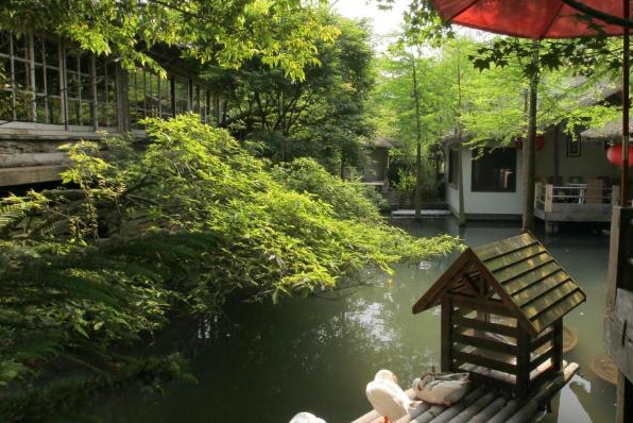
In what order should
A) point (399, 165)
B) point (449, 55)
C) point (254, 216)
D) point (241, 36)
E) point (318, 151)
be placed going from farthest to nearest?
1. point (399, 165)
2. point (449, 55)
3. point (318, 151)
4. point (254, 216)
5. point (241, 36)

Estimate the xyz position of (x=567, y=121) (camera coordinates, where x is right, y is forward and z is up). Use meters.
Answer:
(7.19, 14.05, 2.57)

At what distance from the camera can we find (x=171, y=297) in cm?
761

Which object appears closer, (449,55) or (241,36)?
(241,36)

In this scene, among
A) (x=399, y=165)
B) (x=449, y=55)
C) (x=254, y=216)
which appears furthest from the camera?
(x=399, y=165)

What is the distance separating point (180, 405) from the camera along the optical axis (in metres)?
7.85

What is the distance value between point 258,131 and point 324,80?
2.33 metres

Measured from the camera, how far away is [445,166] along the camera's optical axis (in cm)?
2646

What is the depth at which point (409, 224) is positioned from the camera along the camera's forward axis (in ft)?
71.6

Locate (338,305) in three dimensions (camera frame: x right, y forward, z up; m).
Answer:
(0.55, 11.92, -2.10)

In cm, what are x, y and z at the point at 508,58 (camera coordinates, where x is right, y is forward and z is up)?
(144, 371, 114)

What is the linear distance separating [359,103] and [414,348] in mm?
8902

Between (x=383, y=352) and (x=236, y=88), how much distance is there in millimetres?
9044

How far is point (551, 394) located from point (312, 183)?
5.46 m

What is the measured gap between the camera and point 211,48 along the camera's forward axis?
5.45 m

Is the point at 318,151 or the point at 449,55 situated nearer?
the point at 318,151

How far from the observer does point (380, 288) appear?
1296 centimetres

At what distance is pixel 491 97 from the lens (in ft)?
51.0

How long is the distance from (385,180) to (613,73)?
2275 cm

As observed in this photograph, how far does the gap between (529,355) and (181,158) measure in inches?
200

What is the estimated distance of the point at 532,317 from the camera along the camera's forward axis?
572 cm

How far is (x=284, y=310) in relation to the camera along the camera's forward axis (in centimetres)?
1124
